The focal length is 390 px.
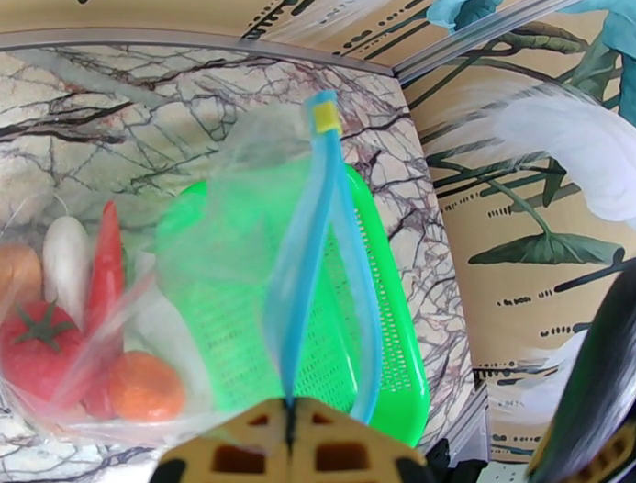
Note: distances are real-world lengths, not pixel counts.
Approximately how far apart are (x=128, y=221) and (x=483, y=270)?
706mm

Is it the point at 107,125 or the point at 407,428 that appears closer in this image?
the point at 107,125

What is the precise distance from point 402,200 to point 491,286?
11.98 inches

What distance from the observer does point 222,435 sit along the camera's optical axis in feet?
0.225

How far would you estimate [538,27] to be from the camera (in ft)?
1.846

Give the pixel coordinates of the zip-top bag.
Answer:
[231, 175]

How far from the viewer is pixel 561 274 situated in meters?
0.657

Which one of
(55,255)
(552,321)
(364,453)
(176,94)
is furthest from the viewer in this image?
(552,321)

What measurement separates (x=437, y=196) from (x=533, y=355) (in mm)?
430

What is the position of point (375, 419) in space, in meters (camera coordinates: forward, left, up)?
(0.483, -0.082, -0.244)

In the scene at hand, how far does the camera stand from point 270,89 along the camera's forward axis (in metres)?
0.513

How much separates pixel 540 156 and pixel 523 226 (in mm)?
146

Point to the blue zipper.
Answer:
(311, 229)

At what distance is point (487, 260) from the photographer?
0.773 meters

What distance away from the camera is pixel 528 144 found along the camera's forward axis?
2.157 ft

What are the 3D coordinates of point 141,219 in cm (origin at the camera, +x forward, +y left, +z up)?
(36.0, 17.7, 2.1)

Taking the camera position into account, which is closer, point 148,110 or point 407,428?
point 148,110

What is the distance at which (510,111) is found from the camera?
66.4 centimetres

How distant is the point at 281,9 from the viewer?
45.9 cm
